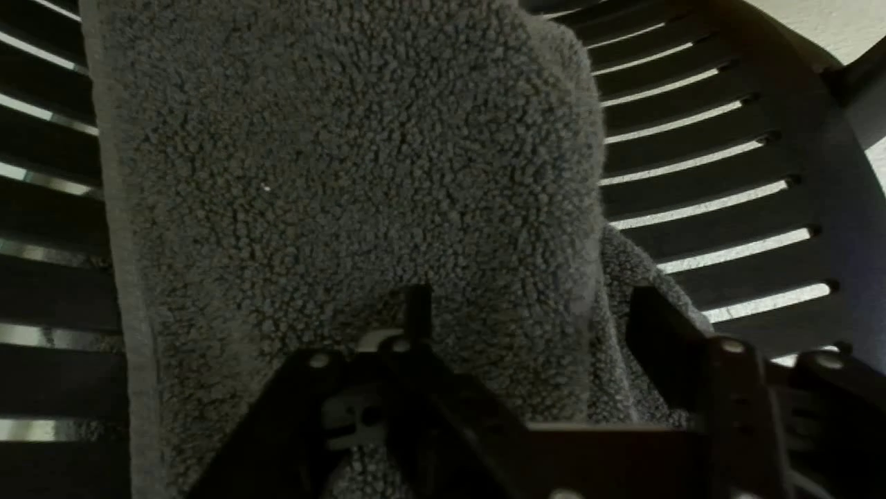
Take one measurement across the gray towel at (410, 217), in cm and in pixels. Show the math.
Real size ≈ 15.7 cm
Opposite edges: (111, 251), (600, 196)
Size in the image = √((600 - 111)² + (251 - 196)²) = 492 px
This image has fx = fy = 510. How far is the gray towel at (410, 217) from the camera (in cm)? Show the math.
Distance from the camera = focal length · real size / size in the image = 510 · 15.7 / 492 = 16.3 cm
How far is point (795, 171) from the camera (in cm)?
24.0
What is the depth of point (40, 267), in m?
0.158
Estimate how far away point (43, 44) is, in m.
0.196
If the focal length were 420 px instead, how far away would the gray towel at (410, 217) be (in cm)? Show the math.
Distance from the camera = focal length · real size / size in the image = 420 · 15.7 / 492 = 13.4 cm
